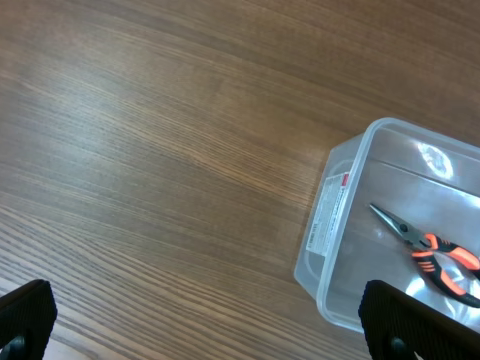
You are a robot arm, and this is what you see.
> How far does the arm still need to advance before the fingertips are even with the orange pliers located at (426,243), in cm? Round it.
23
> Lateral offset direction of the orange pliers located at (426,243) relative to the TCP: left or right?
right
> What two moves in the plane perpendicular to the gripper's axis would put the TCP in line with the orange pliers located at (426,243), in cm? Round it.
right: 25; down: 16
